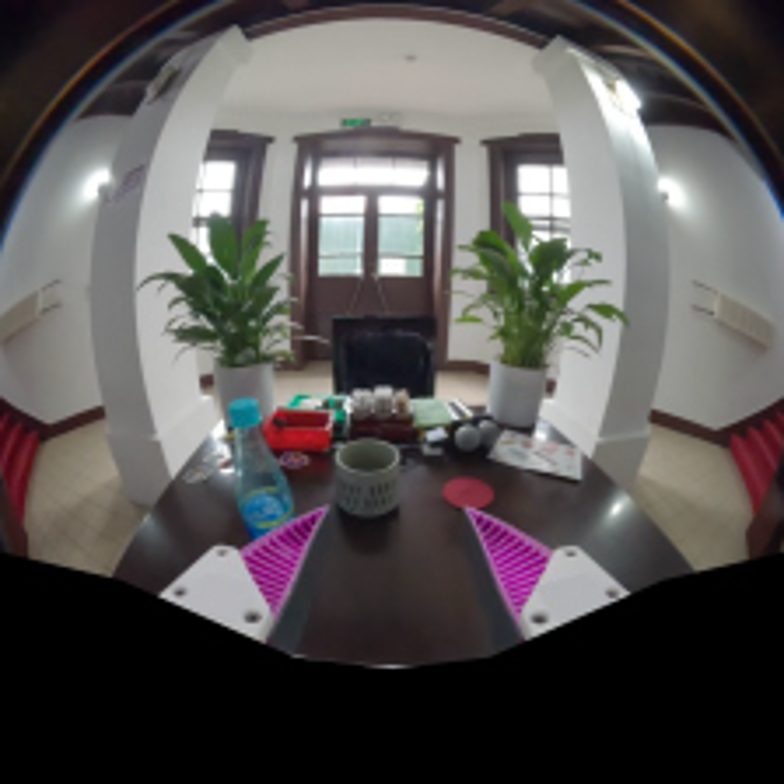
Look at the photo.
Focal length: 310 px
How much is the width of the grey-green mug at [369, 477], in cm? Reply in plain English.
Approximately 8.5cm.
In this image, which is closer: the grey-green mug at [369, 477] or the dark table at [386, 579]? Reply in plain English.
Closer: the dark table
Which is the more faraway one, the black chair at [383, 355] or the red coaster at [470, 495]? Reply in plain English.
My answer is the black chair.
